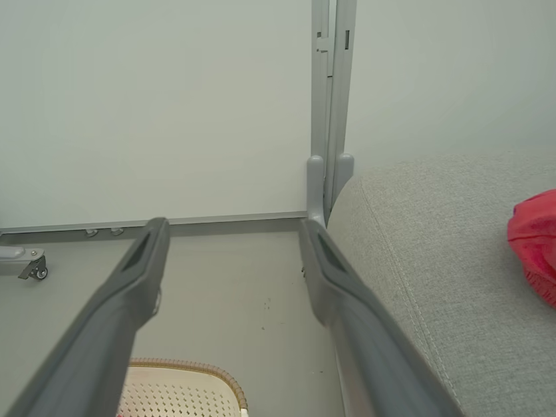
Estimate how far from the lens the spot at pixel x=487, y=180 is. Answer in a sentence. The range from the camera to the spot at pixel x=487, y=180 is 43.5 cm.
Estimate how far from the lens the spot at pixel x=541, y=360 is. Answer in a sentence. The range from the camera to the spot at pixel x=541, y=360 is 25.4 cm.
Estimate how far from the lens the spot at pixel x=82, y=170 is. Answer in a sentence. The range from the camera to the spot at pixel x=82, y=170 is 78.1 cm.
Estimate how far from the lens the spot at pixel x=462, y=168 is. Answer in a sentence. The range from the camera to the spot at pixel x=462, y=168 is 47.0 cm.
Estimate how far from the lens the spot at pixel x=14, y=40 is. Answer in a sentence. The range from the camera to the spot at pixel x=14, y=40 is 59.9 cm.
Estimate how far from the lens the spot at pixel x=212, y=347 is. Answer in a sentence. The range from the camera to the spot at pixel x=212, y=347 is 64.6 cm.
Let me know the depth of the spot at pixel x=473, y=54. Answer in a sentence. The scene depth at the spot at pixel x=473, y=54 is 69.7 cm.
